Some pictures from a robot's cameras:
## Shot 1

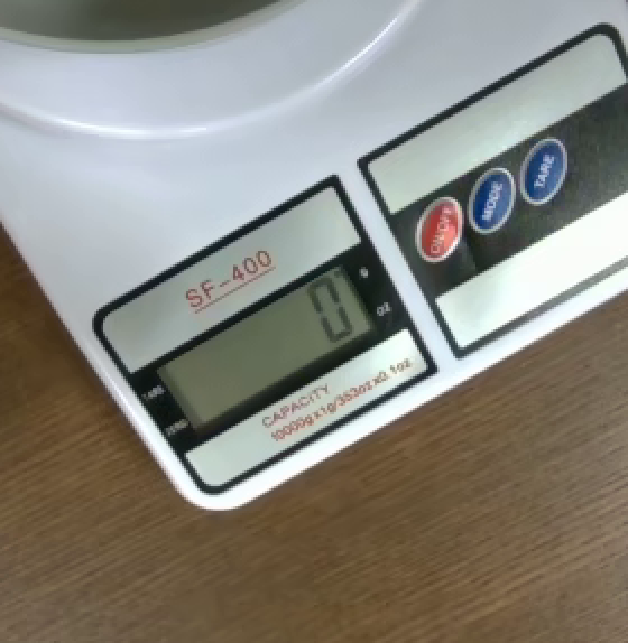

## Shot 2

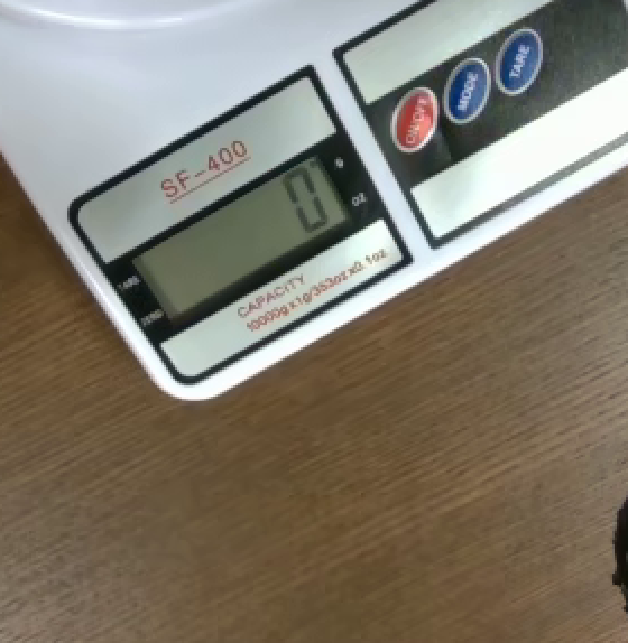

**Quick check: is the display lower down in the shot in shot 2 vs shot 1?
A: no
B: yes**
A

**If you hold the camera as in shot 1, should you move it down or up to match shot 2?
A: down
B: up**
A

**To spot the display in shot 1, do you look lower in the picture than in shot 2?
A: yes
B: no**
A

